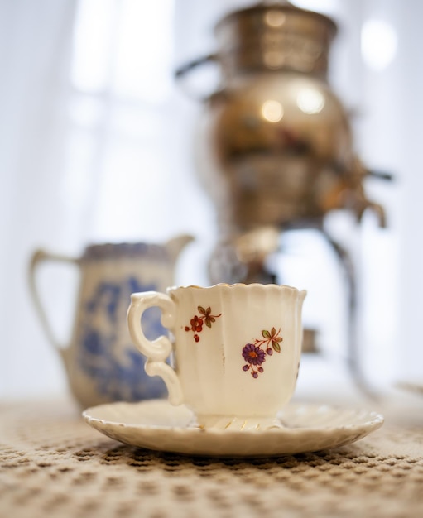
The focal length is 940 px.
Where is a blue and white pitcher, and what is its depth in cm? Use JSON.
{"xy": [107, 321], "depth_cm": 58.1}
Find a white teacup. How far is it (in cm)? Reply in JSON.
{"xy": [225, 350], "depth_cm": 44.9}
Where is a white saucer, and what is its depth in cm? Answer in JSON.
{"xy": [229, 442], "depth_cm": 39.4}
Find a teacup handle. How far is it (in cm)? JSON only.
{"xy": [157, 344], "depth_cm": 46.7}
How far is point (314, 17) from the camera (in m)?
0.760
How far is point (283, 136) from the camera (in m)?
0.717
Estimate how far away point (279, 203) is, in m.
0.745
